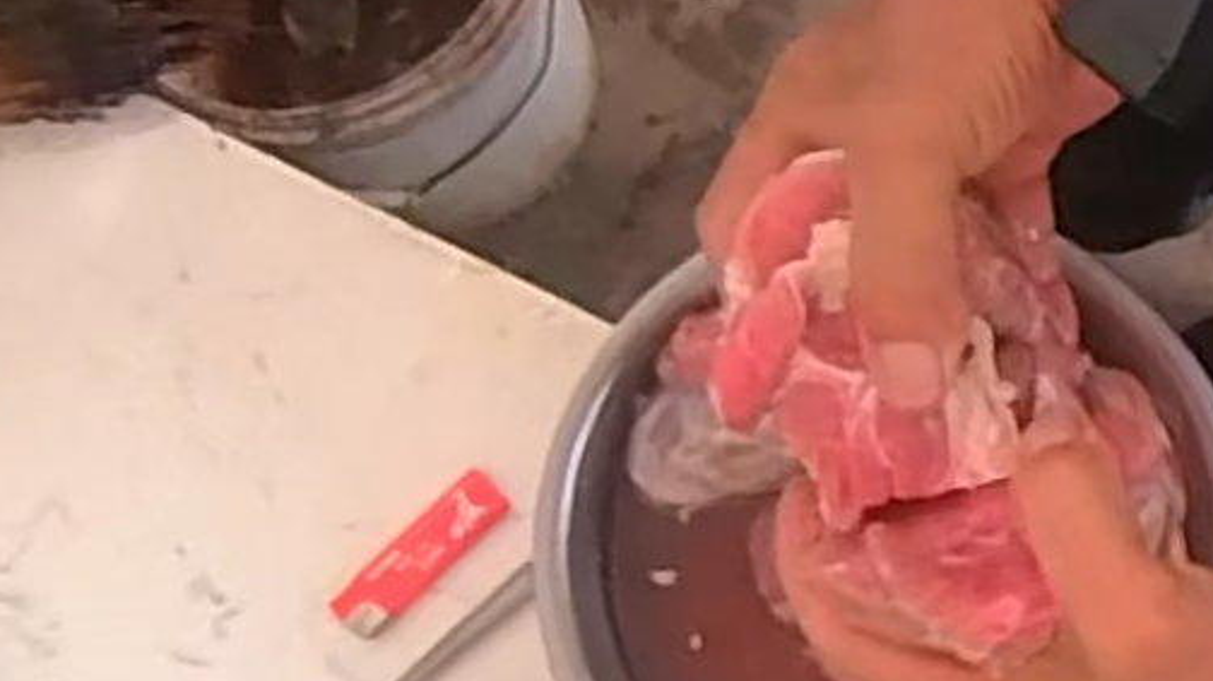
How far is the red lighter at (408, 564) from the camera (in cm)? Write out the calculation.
Endpoints: (343, 628), (498, 484)
Actual size ~ 8.4 cm
Apparent size = sqrt((498 - 343)**2 + (628 - 484)**2) = 212 px
Focal length ~ 1630 px
Distance = focal length * actual size / apparent size = 1630 * 8.4 / 212 = 64.6 cm
